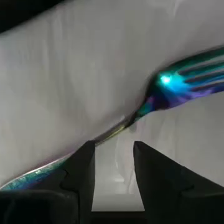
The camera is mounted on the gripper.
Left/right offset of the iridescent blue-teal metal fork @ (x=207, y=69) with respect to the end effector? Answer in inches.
Right by 1.5 inches
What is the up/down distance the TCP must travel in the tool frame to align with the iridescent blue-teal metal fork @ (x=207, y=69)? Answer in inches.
Up by 1.7 inches
